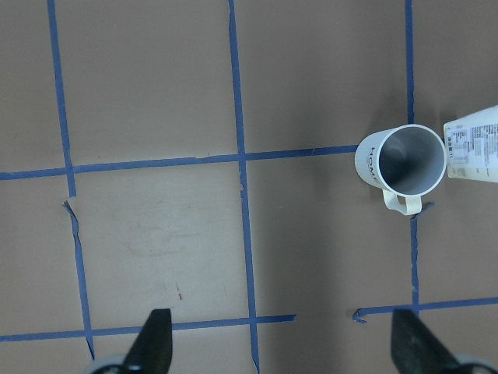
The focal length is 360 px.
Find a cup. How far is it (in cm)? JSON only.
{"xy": [400, 160], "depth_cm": 50.1}
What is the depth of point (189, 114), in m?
0.498
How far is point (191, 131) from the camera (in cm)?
50.0
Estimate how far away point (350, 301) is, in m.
0.528
